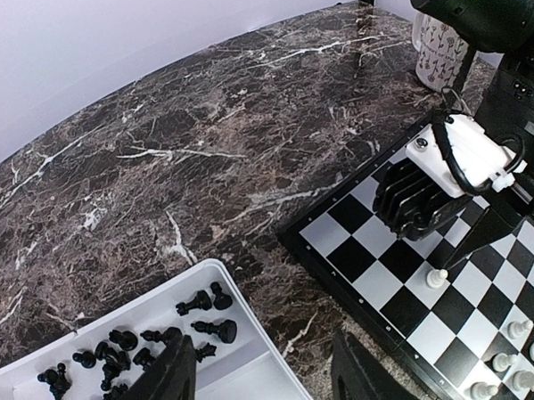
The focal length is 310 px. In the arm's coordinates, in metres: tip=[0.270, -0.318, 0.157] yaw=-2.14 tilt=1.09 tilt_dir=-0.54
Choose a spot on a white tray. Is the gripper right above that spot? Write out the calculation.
White tray: at (249, 369)
Spot straight below the gripper: (274, 373)
Offset right in the image ≈ -0.019 m
Offset up in the image ≈ 0.004 m
Image right, in the arm's axes = (cos(yaw), sin(yaw)) = (cos(-2.14), sin(-2.14)) = (-0.539, -0.842)
Image up, in the arm's axes = (-sin(yaw), cos(yaw)) = (0.842, -0.539)
Move = offset right · image right + offset up · image up = -0.019 · (-0.539, -0.842) + 0.004 · (0.842, -0.539) = (0.014, 0.014) m
Goal = tip + move = (0.270, -0.318) + (0.014, 0.014) = (0.284, -0.304) m
Length of the move = √(0.014² + 0.014²) = 0.01980 m
Lined up (within 0.02 m)? 0.01980 < 0.02, so yes
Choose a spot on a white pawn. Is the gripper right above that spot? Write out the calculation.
White pawn: at (437, 275)
Spot straight below the gripper: (274, 373)
Offset right in the image ≈ 0.140 m
Offset up in the image ≈ 0.061 m
Image right, in the arm's axes = (cos(yaw), sin(yaw)) = (cos(-2.14), sin(-2.14)) = (-0.539, -0.842)
Image up, in the arm's axes = (-sin(yaw), cos(yaw)) = (0.842, -0.539)
Move = offset right · image right + offset up · image up = 0.140 · (-0.539, -0.842) + 0.061 · (0.842, -0.539) = (-0.024, -0.151) m
Goal = tip + move = (0.270, -0.318) + (-0.024, -0.151) = (0.246, -0.469) m
Length of the move = √((-0.024)² + (-0.151)²) = 0.153 m
Lined up (within 0.02 m)? 0.153 ≥ 0.02, so no
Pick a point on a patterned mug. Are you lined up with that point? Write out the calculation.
Patterned mug: at (445, 61)
Spot straight below the gripper: (274, 373)
Offset right in the image ≈ 0.257 m
Offset up in the image ≈ 0.332 m
Image right, in the arm's axes = (cos(yaw), sin(yaw)) = (cos(-2.14), sin(-2.14)) = (-0.539, -0.842)
Image up, in the arm's axes = (-sin(yaw), cos(yaw)) = (0.842, -0.539)
Move = offset right · image right + offset up · image up = 0.257 · (-0.539, -0.842) + 0.332 · (0.842, -0.539) = (0.141, -0.395) m
Goal = tip + move = (0.270, -0.318) + (0.141, -0.395) = (0.411, -0.713) m
Length of the move = √(0.141² + (-0.395)²) = 0.419 m
Lined up (within 0.02 m)? 0.419 ≥ 0.02, so no
